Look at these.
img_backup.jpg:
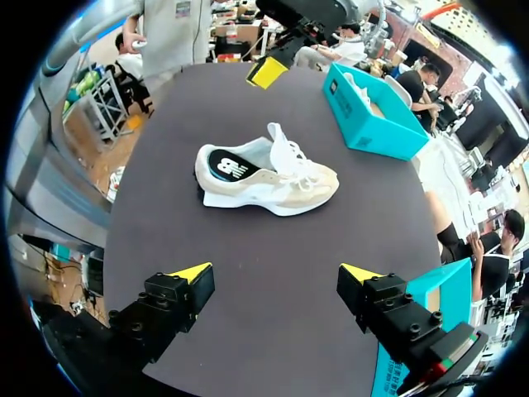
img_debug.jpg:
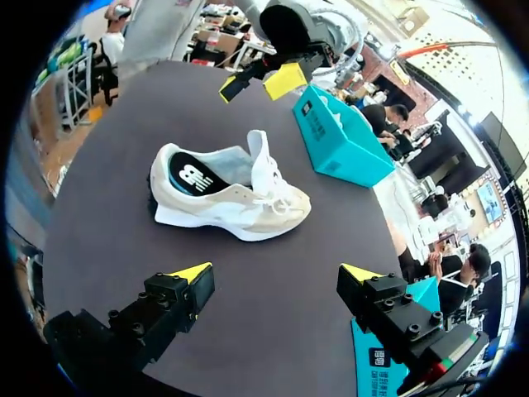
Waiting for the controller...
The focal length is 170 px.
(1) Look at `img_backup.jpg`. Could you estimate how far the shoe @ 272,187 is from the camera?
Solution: 0.288 m
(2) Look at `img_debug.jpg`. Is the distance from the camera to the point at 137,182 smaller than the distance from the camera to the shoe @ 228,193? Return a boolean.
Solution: False
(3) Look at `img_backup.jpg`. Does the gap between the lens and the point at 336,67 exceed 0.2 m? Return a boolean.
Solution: True
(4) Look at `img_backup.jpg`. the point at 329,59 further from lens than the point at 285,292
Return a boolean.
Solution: True
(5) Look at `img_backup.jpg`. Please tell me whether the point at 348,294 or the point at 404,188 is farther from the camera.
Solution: The point at 404,188
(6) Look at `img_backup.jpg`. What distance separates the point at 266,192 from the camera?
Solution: 0.295 m
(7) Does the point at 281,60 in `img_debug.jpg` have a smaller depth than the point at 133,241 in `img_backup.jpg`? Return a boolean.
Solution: True
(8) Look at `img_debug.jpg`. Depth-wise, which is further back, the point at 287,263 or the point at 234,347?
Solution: The point at 287,263
